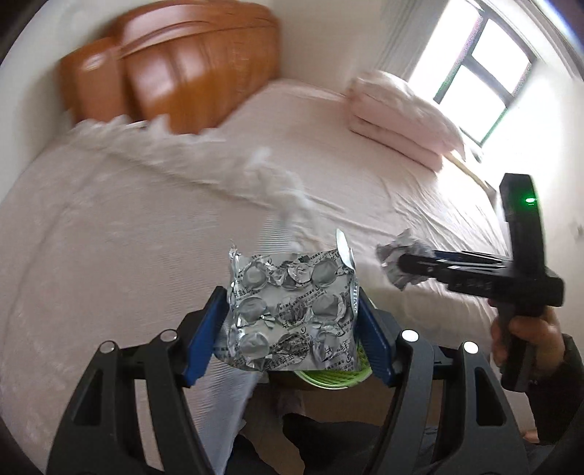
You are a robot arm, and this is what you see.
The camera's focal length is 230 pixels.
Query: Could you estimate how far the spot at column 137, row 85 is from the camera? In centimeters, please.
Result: 36.5
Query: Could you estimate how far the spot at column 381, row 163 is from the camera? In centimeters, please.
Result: 99.1
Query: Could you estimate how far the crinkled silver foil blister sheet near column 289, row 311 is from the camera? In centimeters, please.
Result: 10.4
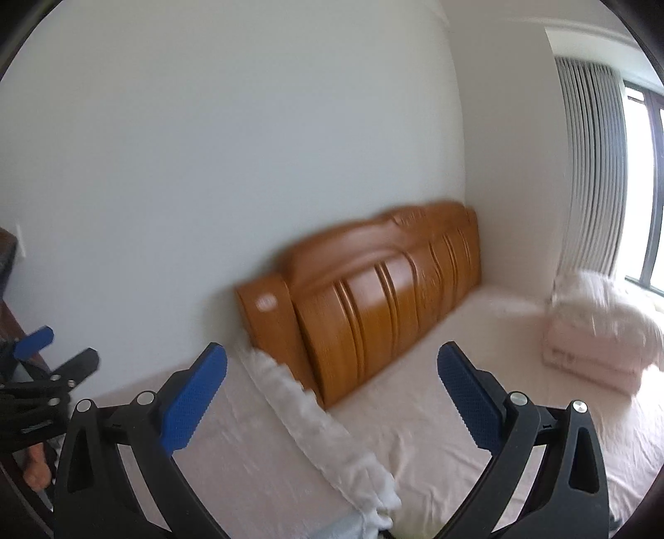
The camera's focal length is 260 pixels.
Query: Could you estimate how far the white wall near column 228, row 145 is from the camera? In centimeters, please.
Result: 59.3
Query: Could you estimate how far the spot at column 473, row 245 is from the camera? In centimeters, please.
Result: 138.3
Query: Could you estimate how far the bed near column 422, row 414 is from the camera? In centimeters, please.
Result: 74.7
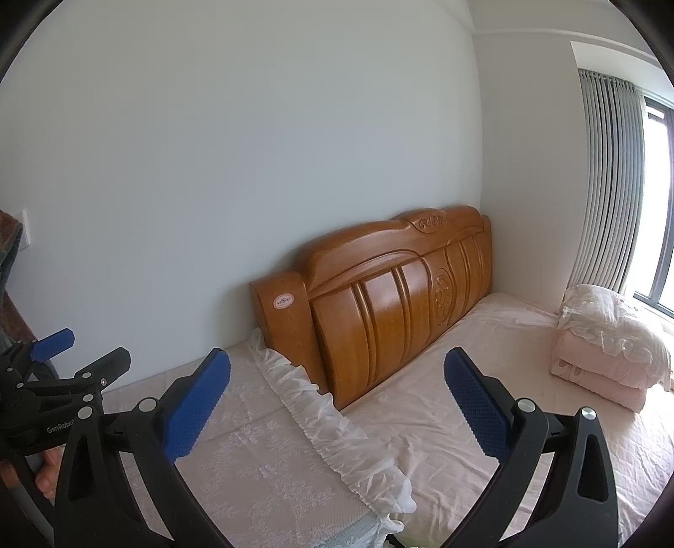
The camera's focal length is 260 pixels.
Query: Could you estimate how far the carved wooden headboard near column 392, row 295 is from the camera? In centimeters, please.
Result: 89.2
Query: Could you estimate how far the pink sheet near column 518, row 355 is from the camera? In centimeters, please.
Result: 97.8
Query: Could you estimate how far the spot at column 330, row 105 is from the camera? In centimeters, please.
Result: 68.1
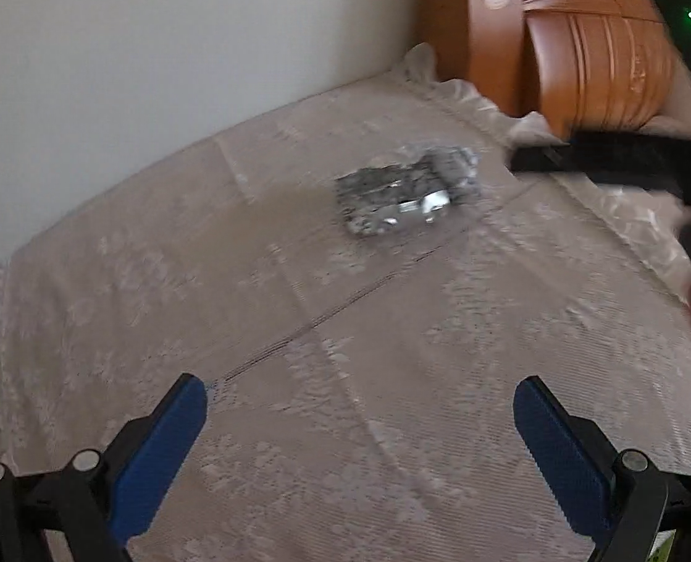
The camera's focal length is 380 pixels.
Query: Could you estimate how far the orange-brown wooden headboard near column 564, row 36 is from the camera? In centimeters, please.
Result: 48.1
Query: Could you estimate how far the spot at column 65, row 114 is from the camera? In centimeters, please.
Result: 29.5
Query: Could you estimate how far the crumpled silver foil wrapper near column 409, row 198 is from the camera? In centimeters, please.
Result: 28.6
